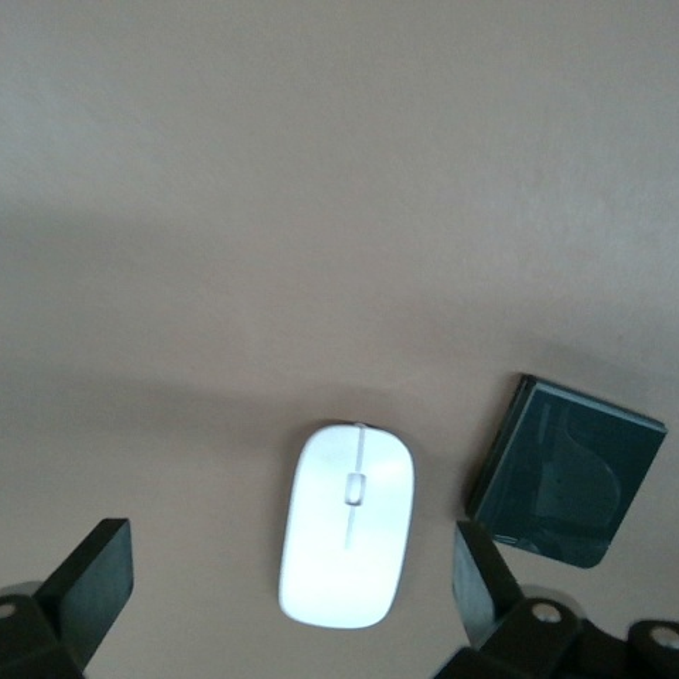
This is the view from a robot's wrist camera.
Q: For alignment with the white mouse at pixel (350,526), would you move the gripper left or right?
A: right
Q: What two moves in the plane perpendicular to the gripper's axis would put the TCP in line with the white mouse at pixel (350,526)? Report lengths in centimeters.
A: 2.1 right and 3.0 down
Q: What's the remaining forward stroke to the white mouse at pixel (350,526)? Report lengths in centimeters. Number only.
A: 8.7
